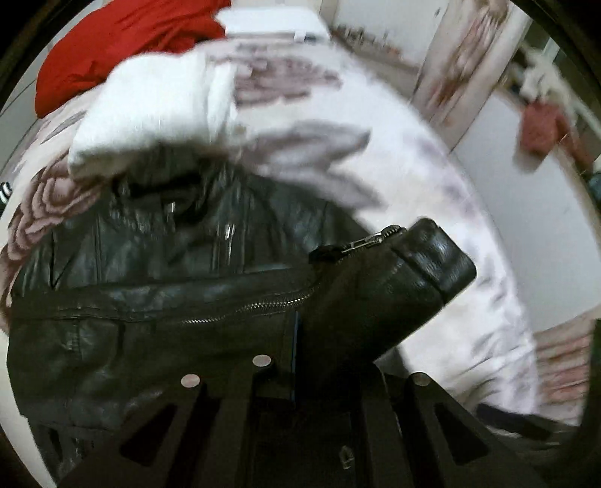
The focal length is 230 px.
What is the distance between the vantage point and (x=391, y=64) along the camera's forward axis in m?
0.698

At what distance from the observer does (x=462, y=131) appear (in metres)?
0.698

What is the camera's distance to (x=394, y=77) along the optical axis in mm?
757

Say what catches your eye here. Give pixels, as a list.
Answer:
- black leather jacket (169, 300)
- red garment (124, 49)
- white folded cloth (150, 105)
- flowered bedspread (432, 195)

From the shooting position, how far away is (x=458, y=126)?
0.689 m

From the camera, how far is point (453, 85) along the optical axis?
22.75 inches

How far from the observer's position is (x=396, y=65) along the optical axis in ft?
2.300
